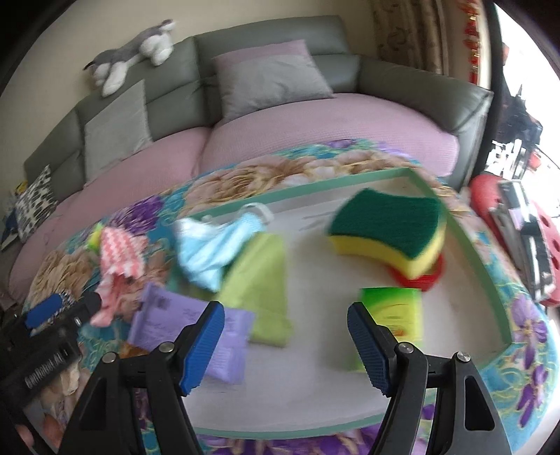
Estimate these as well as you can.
Which is closer to where the photo was taken from, pixel [367, 84] or pixel [447, 221]? -> pixel [447, 221]
If I drew a straight line from pixel [239, 315] to pixel [367, 268], how long would it be? -> 0.122 m
Tell me the distance from the viewpoint to pixel [196, 342]. -> 0.077 m
